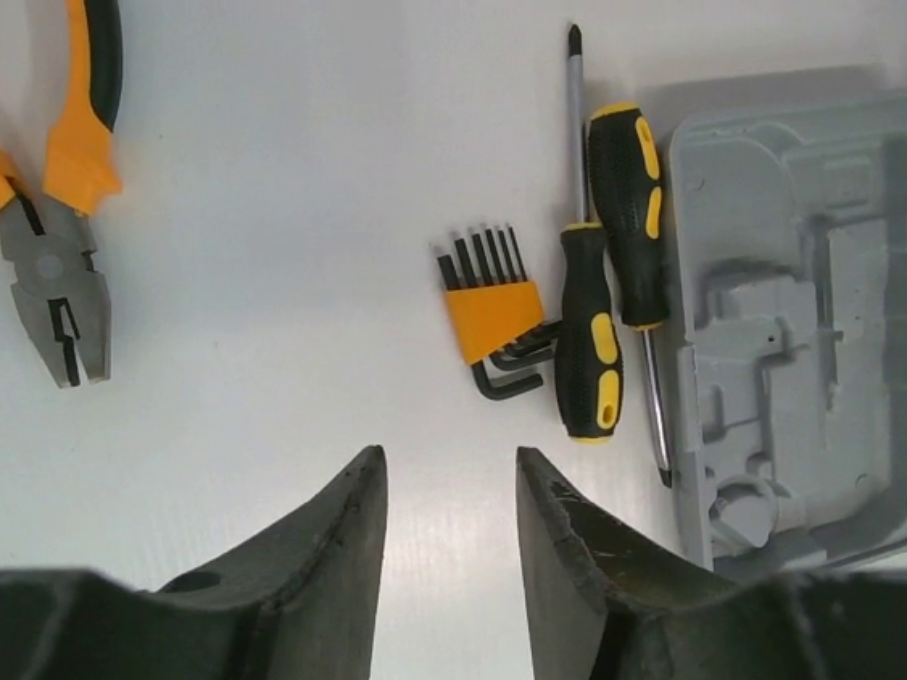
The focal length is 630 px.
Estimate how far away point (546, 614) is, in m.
0.100
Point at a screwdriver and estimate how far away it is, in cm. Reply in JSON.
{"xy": [621, 149], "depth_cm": 22.5}
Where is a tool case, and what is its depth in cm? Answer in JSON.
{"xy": [817, 258], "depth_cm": 27.1}
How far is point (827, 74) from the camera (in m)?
0.263
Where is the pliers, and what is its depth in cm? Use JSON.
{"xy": [62, 298], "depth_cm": 19.6}
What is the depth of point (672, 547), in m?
0.283
